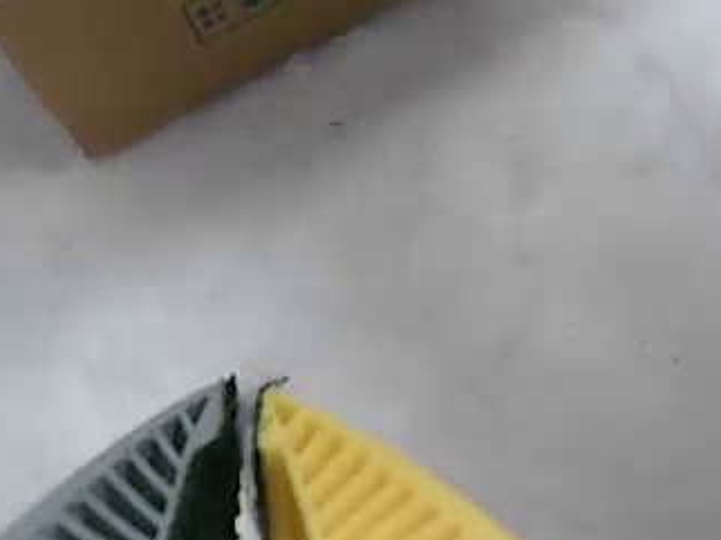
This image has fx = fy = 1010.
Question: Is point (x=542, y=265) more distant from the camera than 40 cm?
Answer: no

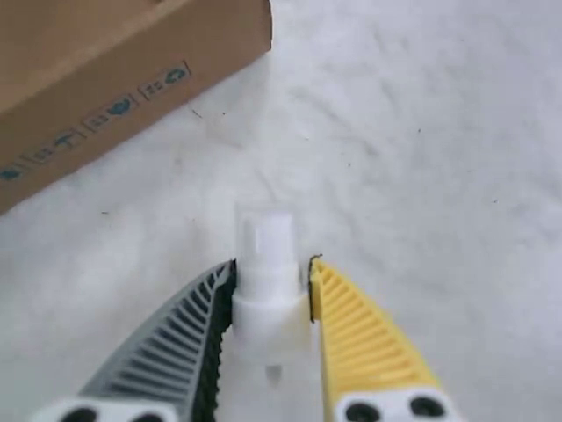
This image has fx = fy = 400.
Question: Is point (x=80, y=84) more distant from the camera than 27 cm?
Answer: no

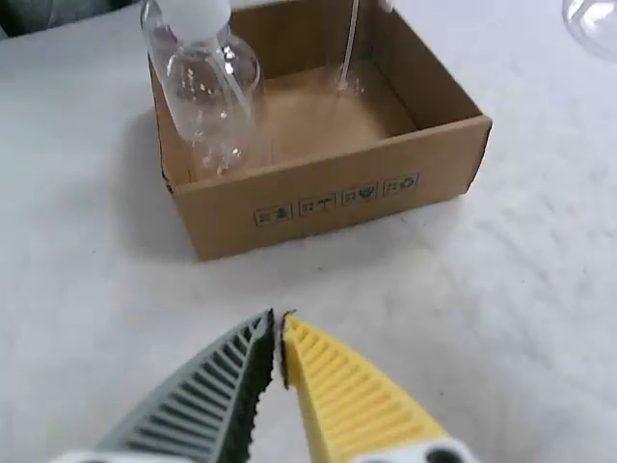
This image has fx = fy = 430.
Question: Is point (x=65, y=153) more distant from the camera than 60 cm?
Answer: no

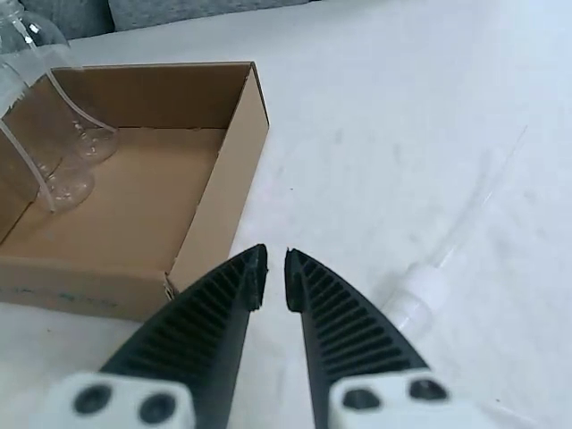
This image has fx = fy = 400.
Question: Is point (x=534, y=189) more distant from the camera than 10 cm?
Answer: yes

